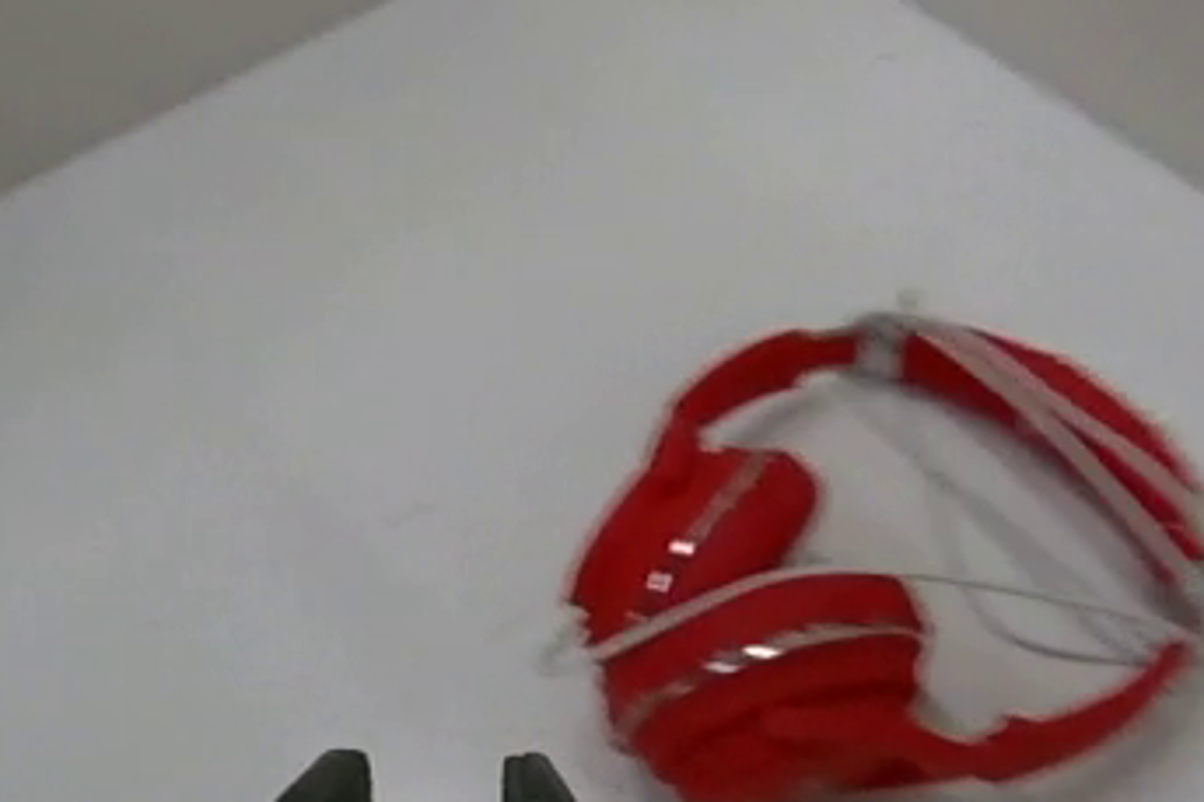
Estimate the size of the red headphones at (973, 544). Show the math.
Physical size ~ 18.8 cm
Endpoints: (571, 590), (1203, 518)
Apparent size = sqrt((1203 - 571)**2 + (590 - 518)**2) = 636 px
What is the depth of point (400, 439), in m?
0.53
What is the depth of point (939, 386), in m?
0.48
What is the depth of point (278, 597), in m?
0.49
